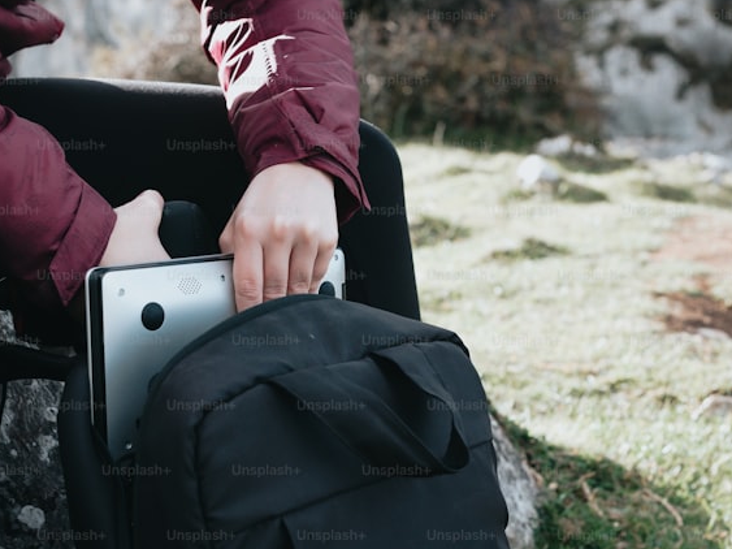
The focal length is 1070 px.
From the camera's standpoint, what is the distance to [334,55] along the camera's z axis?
1615 mm

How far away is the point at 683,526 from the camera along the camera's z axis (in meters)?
2.29

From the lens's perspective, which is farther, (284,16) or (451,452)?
(284,16)

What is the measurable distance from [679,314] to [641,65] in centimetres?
1333

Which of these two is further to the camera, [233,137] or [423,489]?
[233,137]

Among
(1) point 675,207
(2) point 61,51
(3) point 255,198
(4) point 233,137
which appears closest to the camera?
(3) point 255,198

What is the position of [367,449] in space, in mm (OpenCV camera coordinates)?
(2, 192, 1165)

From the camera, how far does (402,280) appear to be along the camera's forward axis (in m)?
1.63

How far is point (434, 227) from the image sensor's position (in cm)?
530

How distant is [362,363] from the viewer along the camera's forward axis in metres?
1.22

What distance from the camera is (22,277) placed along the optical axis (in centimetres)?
130

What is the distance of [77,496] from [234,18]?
84 centimetres

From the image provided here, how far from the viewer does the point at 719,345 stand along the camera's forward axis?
3.51m

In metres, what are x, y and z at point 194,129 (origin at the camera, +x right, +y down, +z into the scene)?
(-0.26, -0.22, 1.64)

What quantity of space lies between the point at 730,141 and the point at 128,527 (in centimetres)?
1611

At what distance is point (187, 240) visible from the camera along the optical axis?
1.42 m

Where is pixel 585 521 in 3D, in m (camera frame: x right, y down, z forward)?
(0.47, 0.53, 2.28)

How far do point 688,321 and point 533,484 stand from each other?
171 cm

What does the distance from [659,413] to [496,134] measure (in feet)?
19.0

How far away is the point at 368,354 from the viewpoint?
4.06 ft

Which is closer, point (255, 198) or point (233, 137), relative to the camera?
point (255, 198)

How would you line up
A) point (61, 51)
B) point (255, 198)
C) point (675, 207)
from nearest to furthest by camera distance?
point (255, 198) < point (675, 207) < point (61, 51)

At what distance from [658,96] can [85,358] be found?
52.5ft
